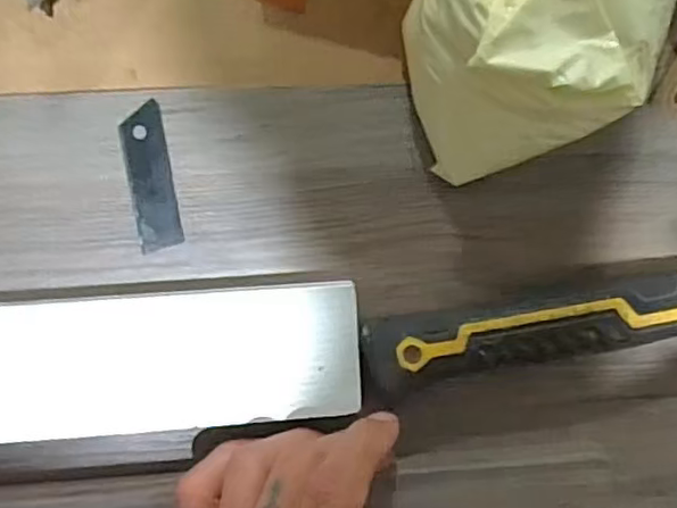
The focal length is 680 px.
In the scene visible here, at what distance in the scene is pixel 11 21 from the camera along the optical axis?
27.2 cm

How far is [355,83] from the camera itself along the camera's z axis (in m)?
0.286

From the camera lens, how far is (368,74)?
285mm

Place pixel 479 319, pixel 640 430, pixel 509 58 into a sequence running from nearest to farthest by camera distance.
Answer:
1. pixel 509 58
2. pixel 479 319
3. pixel 640 430

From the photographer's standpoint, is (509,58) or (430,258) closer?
(509,58)

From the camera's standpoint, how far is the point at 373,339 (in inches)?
10.58

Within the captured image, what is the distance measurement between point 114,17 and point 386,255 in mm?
148

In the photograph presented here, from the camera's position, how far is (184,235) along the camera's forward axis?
281 millimetres

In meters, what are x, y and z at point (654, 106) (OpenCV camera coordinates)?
(0.134, -0.063, 0.290)

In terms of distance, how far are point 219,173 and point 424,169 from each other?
86 mm

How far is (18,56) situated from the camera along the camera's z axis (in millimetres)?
273

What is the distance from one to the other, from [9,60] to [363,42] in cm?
14.2

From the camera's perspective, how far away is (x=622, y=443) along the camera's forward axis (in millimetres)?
306

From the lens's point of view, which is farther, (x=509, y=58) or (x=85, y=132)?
(x=85, y=132)

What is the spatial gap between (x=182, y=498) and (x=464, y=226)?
15.7 centimetres

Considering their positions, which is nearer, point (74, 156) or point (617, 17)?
point (617, 17)

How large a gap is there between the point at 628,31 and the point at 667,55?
6.4 centimetres

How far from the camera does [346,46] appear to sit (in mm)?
284

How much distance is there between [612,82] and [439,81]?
0.203 feet

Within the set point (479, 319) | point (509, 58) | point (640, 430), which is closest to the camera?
point (509, 58)

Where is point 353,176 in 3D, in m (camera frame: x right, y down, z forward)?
(0.006, -0.032, 0.286)

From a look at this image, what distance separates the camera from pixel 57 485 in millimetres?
282

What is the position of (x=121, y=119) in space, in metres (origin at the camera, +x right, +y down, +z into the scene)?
(-0.087, -0.054, 0.273)
